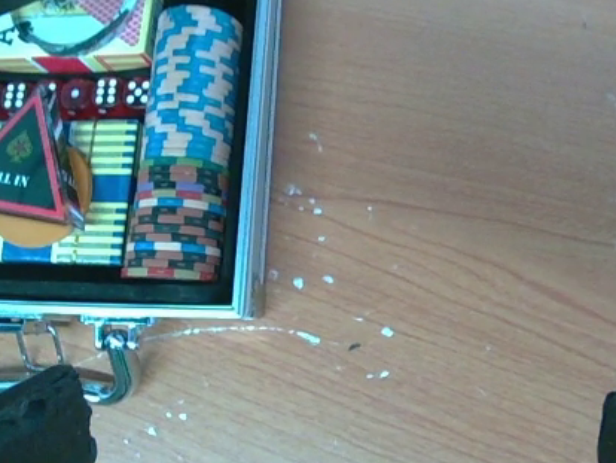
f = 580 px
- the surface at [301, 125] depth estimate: 28 centimeters
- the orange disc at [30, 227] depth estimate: 26 centimeters
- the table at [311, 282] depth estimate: 26 centimeters
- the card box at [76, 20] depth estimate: 27 centimeters
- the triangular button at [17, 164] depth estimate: 25 centimeters
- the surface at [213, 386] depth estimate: 26 centimeters
